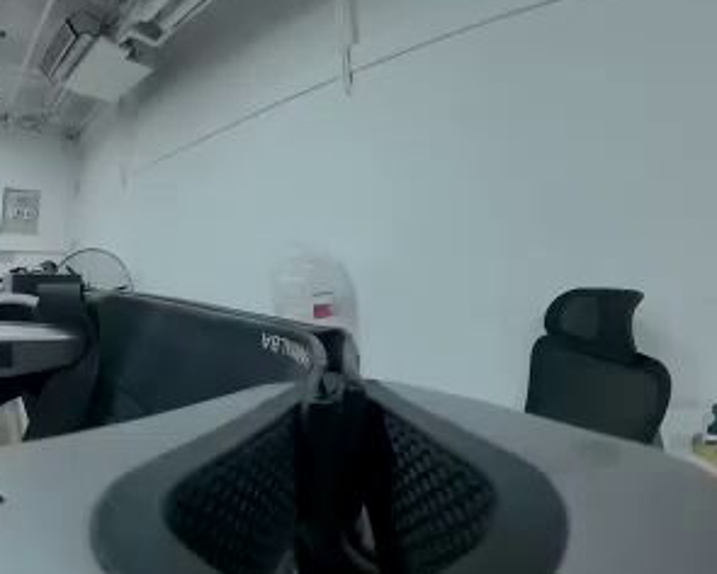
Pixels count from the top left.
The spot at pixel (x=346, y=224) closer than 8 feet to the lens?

Yes.

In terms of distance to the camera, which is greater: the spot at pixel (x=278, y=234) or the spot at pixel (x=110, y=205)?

The spot at pixel (x=110, y=205).

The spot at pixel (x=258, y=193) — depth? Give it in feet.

About 6.4 feet.

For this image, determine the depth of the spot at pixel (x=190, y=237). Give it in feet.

About 7.8 feet.

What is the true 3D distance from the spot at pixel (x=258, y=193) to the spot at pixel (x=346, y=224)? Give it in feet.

About 2.1 feet.

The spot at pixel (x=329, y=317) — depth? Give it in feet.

About 5.0 feet.

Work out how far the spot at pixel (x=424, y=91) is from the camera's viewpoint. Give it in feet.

About 4.4 feet.

